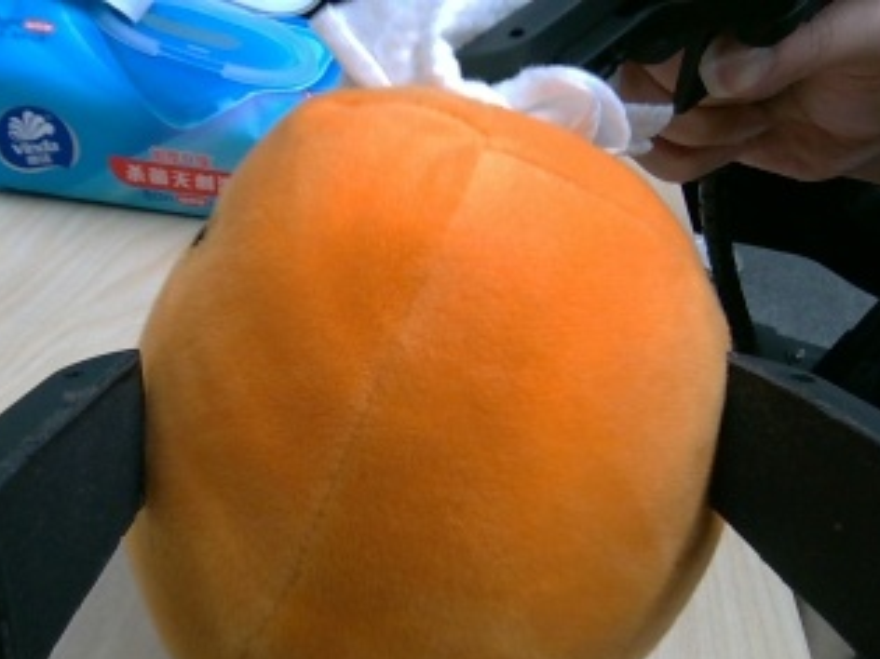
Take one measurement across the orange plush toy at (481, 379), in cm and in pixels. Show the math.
Real size: about 8.2 cm
Opposite edges: (146, 379), (724, 379)
Size in the image = 724 - 146 = 578 px
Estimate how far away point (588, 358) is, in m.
0.071
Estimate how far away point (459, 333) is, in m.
0.070
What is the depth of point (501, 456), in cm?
6.9
